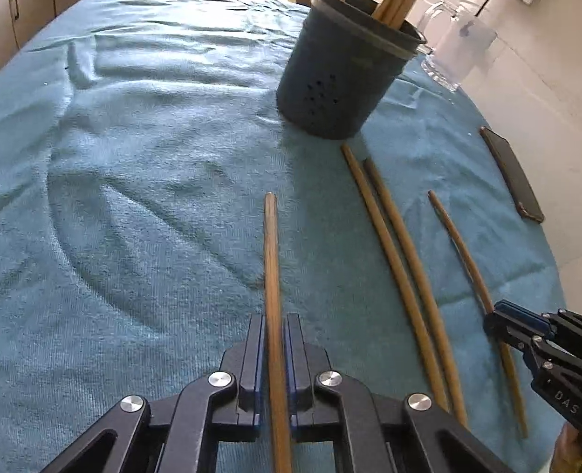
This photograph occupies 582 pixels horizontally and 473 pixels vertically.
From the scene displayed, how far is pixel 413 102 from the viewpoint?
30.3 centimetres

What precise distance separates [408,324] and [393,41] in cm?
16.8

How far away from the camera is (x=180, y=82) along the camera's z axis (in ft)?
0.626

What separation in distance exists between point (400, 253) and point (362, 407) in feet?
0.435

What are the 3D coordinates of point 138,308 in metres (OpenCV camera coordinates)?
(-0.069, 0.032, 0.114)

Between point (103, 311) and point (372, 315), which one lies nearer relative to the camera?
point (103, 311)

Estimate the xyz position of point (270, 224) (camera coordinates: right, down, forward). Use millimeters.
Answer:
(-11, -6, 154)

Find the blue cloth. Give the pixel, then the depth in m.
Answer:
[92, 218], 0.124 m

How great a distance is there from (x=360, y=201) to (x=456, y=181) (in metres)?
0.139

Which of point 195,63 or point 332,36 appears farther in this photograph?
point 195,63

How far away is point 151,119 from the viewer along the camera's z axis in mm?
166

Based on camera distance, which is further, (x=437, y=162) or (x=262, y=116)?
(x=437, y=162)

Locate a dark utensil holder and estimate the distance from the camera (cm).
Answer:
(345, 78), 16.0 cm

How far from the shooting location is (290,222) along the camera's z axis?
0.162 metres

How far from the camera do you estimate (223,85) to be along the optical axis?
0.204m

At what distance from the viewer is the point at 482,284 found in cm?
18.9

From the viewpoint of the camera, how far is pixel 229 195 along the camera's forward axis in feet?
0.517

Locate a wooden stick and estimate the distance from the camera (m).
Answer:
(272, 264), 0.142 m

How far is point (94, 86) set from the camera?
16.5cm

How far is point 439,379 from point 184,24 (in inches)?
15.84
